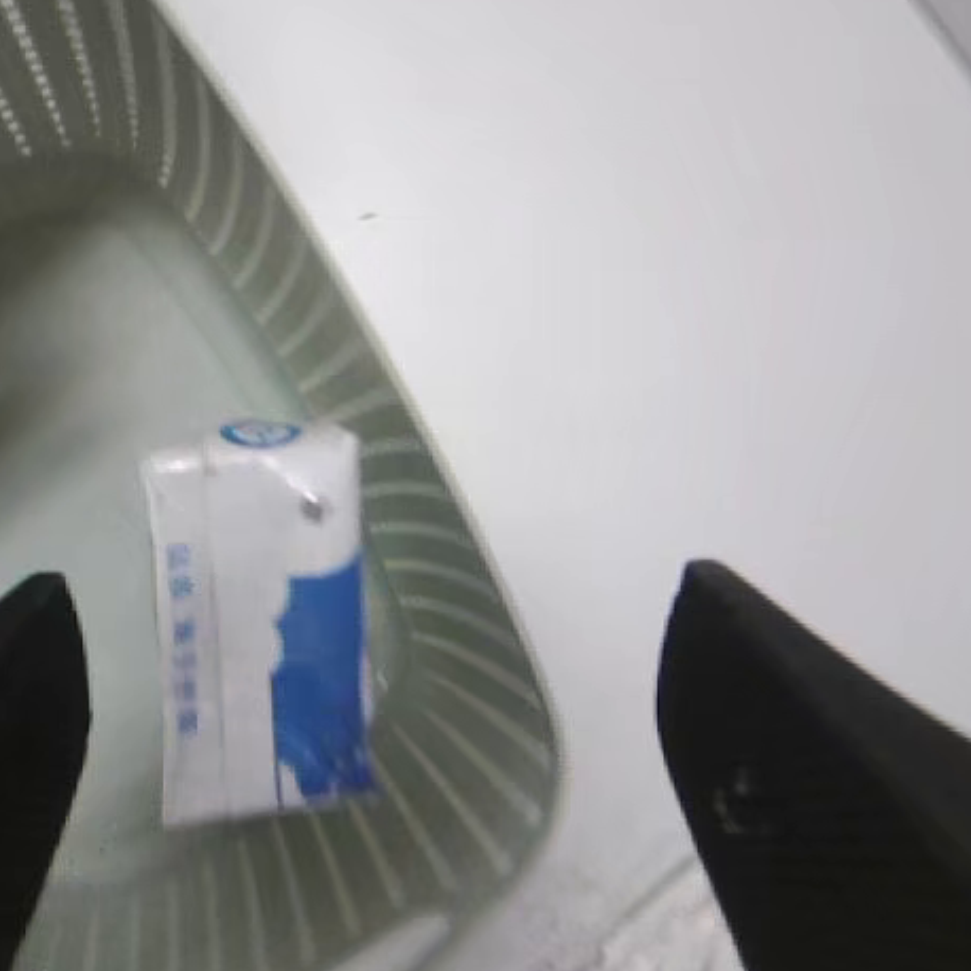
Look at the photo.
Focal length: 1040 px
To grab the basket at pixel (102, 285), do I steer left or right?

Left.

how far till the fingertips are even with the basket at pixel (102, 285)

198 millimeters.

